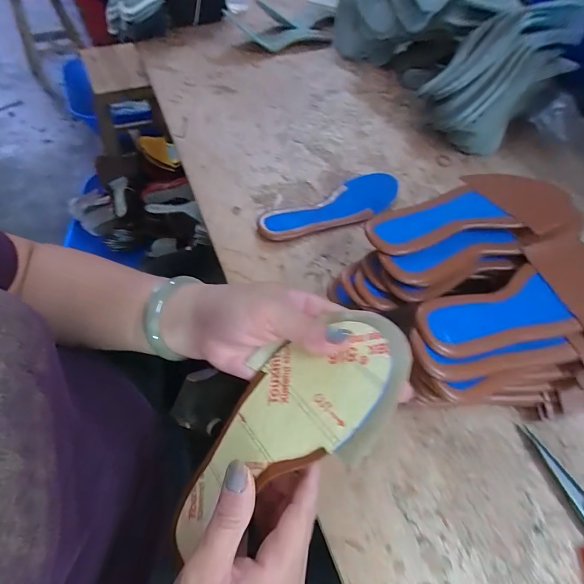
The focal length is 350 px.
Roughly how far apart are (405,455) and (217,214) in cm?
35.1

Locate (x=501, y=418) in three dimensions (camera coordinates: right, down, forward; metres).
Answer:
(0.204, 0.123, 0.343)

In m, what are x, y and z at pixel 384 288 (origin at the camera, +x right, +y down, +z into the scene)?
(0.085, -0.003, 0.321)

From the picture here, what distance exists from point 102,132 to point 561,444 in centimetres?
176.6

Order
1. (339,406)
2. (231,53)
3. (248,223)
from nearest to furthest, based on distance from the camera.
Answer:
1. (339,406)
2. (248,223)
3. (231,53)

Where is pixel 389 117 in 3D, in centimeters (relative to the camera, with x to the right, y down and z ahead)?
(17.2, -31.1, 62.7)

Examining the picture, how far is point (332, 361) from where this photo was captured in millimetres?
231

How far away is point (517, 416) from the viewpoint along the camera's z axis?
345 mm

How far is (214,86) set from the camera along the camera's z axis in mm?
677

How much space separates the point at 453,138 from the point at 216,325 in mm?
522

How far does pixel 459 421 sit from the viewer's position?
0.333 meters

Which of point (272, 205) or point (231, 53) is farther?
point (231, 53)

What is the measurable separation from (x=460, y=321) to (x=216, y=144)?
0.459m

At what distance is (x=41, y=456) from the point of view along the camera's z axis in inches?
7.41

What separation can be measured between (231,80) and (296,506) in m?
0.726

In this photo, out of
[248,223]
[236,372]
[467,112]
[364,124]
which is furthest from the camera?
[364,124]

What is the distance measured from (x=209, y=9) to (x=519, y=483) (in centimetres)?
112.0

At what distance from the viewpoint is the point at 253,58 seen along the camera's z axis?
75.3cm

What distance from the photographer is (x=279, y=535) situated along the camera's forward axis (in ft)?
0.674

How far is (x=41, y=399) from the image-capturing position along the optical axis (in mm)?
202

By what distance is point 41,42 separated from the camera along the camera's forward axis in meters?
2.072

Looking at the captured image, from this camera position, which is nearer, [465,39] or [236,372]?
[236,372]
